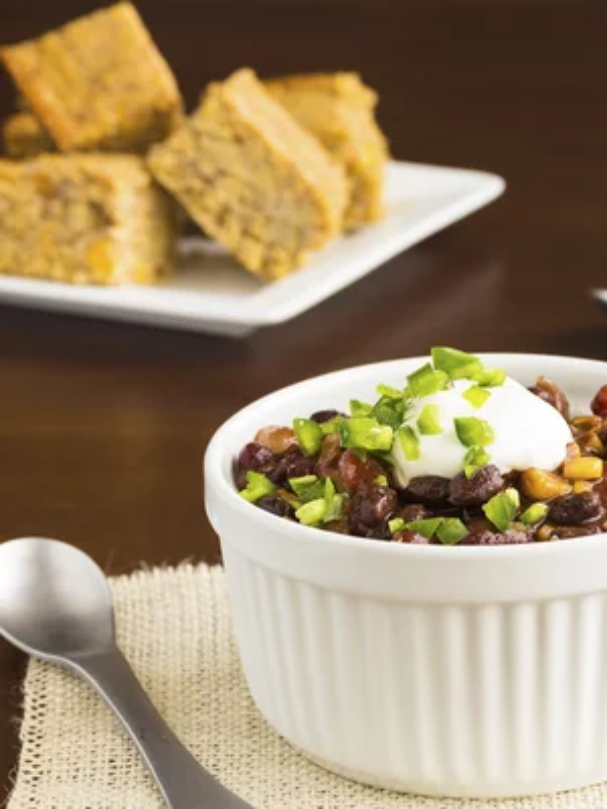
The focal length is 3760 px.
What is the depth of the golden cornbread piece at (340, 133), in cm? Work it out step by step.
Edge pixels: (296, 74), (377, 221)
Actual size ~ 5.3 cm
Size in the image = sqrt((377 - 296)**2 + (221 - 74)**2) = 168 px
Depth = focal length * actual size / size in the image = 3760 * 5.3 / 168 = 118.6 cm
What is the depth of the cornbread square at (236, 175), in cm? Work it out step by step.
Edge pixels: (204, 93), (339, 236)
Actual size ~ 6.0 cm
Size in the image = sqrt((339 - 204)**2 + (236 - 93)**2) = 197 px
Depth = focal length * actual size / size in the image = 3760 * 6.0 / 197 = 114.5 cm
